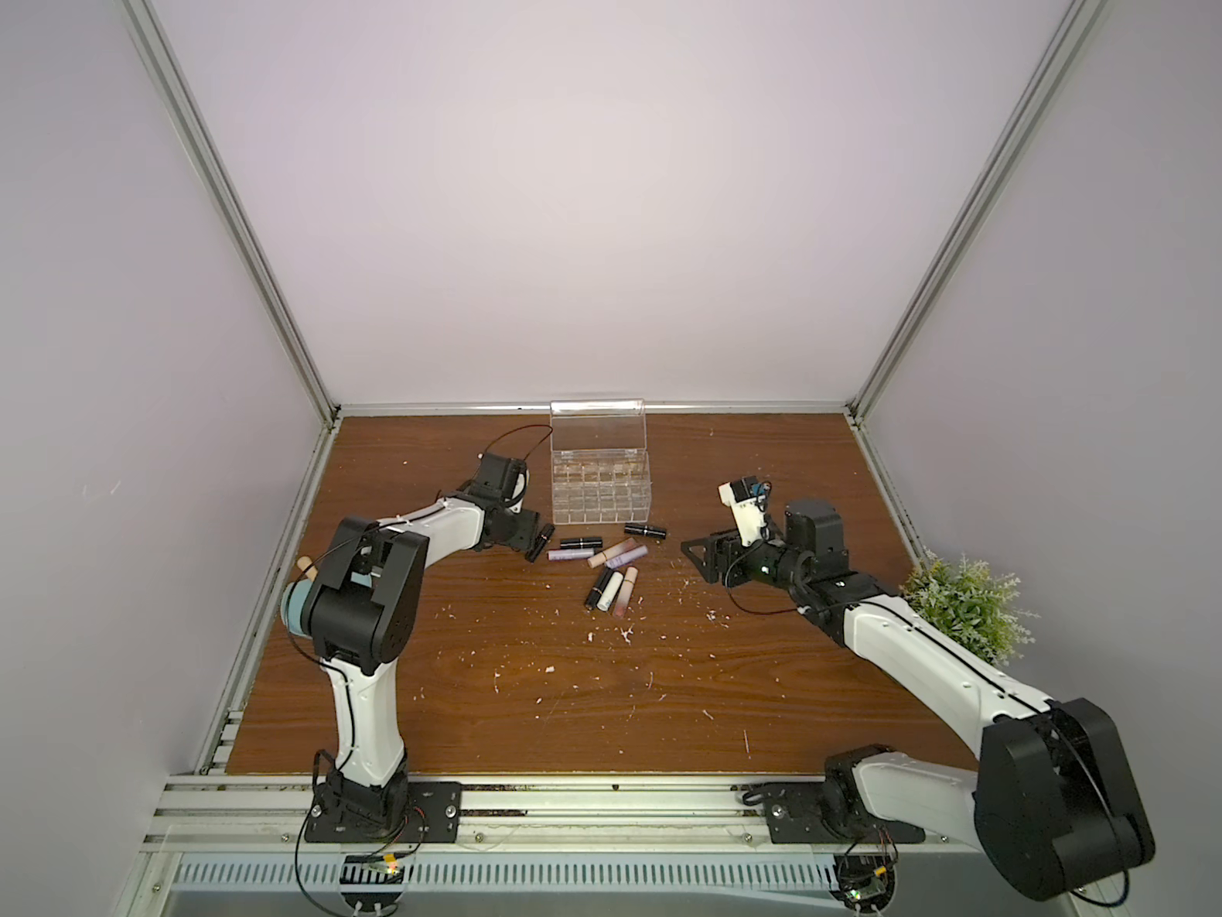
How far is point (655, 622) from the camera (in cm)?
92.2
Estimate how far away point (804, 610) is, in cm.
63.7
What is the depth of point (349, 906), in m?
0.694
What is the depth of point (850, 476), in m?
1.132
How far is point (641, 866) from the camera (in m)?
0.715
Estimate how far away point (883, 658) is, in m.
0.562
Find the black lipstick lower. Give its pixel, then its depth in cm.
(604, 573), 97.1 cm
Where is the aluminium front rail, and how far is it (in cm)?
(503, 815), 76.0 cm
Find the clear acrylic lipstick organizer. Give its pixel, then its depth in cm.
(599, 462), 109.3 cm
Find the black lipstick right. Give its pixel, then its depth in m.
(631, 527), 1.035 m
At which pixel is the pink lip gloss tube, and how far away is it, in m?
(627, 589), 0.945 m
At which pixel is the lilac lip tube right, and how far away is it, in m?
(636, 553), 0.994 m
